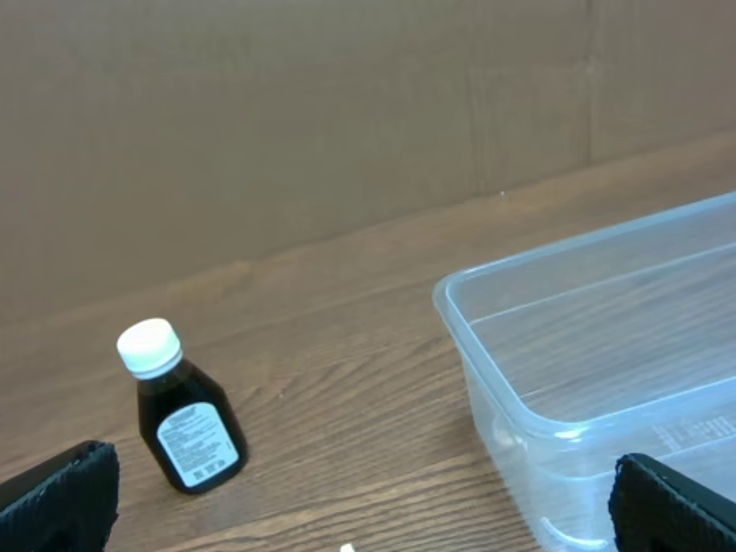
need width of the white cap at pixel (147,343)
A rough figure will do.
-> 0.03 m
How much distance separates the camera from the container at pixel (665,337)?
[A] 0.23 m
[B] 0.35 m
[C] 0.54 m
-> [B]
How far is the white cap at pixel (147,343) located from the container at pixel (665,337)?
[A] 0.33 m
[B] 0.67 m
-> [A]
